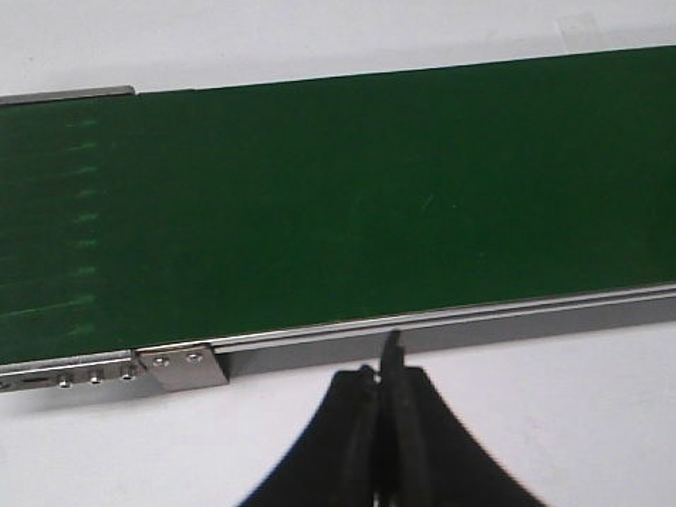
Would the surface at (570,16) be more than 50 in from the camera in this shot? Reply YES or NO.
NO
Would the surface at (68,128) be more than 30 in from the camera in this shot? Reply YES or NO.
NO
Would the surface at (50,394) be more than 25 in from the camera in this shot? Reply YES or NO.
NO
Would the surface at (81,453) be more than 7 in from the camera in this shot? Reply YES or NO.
YES
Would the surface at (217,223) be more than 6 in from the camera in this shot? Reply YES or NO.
YES
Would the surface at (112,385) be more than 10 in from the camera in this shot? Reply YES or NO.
YES
